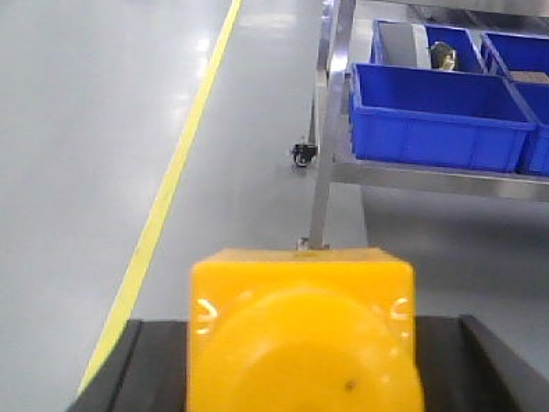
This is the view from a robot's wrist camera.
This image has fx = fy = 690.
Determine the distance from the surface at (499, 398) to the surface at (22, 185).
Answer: 8 feet
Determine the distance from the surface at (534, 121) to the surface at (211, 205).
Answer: 3 feet
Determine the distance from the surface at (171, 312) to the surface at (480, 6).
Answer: 3 feet
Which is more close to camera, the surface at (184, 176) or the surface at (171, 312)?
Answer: the surface at (171, 312)
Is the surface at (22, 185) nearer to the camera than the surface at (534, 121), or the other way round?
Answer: the surface at (534, 121)
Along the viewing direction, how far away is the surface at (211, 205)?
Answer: 7 feet
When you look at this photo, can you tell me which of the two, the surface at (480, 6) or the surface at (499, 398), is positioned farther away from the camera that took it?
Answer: the surface at (480, 6)
